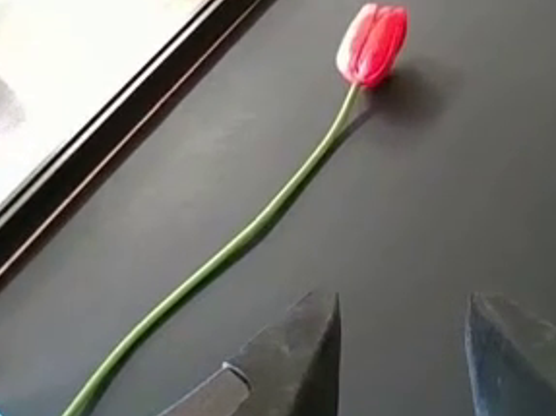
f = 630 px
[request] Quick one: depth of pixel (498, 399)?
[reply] About 0.3 feet.
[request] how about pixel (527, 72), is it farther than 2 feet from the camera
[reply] No.
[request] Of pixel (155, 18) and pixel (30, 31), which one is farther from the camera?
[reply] Pixel (30, 31).
